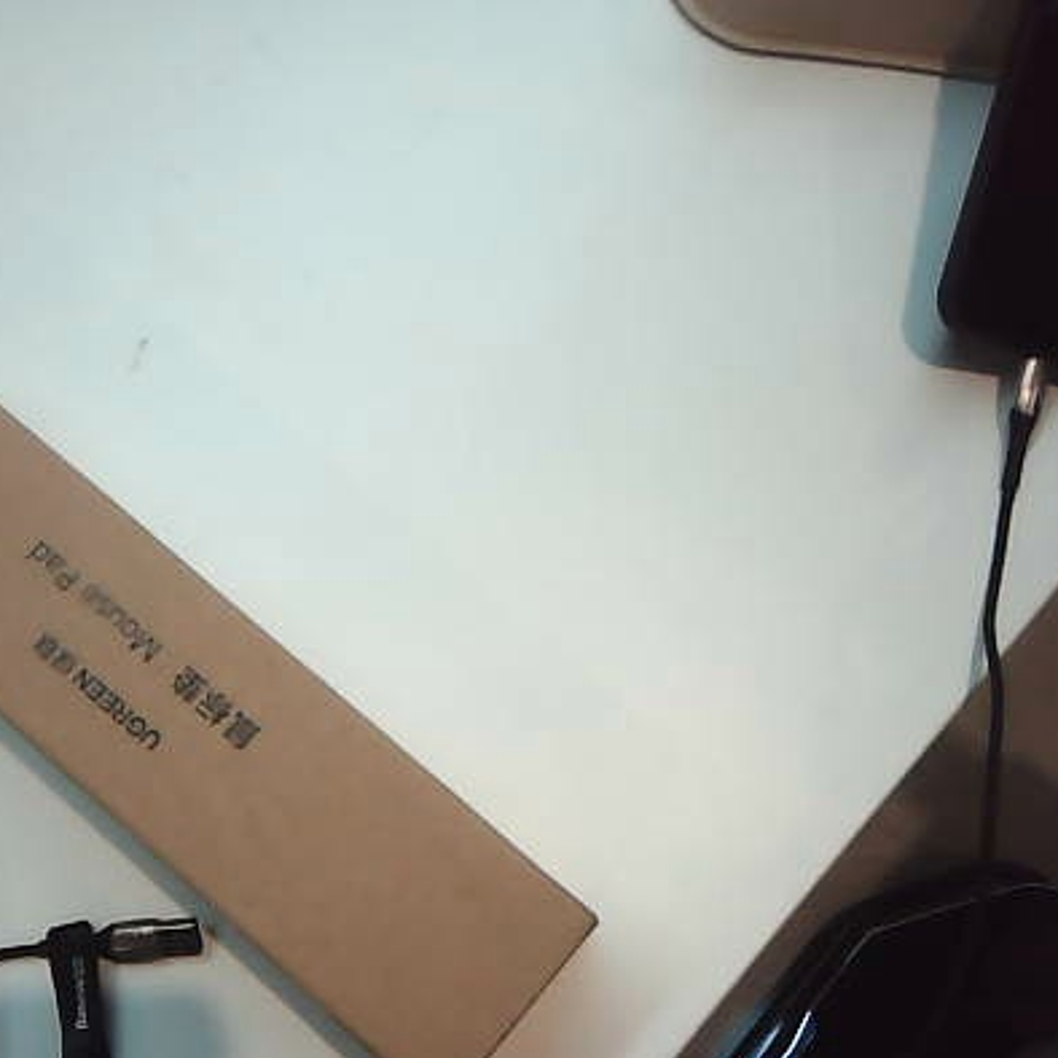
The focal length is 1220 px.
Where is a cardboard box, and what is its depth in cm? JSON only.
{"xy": [130, 672], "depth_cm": 34.4}
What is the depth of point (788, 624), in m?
0.411
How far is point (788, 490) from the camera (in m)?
0.421
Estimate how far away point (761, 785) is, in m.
0.400
